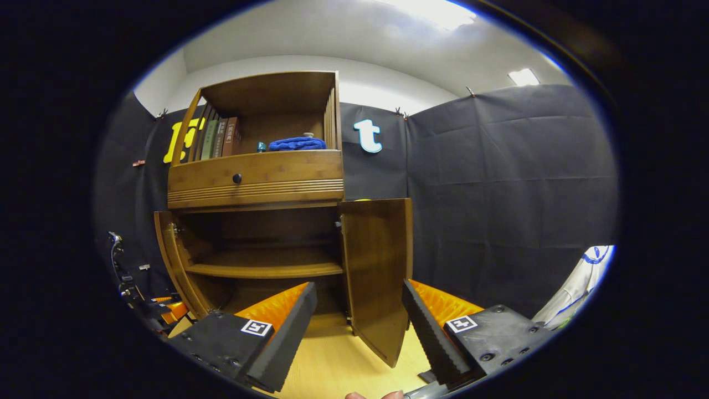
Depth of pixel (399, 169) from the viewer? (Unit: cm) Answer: Its depth is about 122.6 centimeters.
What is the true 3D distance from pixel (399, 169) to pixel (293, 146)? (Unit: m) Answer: Estimated: 0.885 meters.
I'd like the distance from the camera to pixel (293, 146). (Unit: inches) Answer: Roughly 20.0 inches from the viewpoint.
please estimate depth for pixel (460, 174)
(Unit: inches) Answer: 35.9 inches or so.
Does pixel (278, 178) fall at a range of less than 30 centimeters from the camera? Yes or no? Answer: no
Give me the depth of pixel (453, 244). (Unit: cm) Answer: Pixel (453, 244) sits about 92.0 centimeters away.
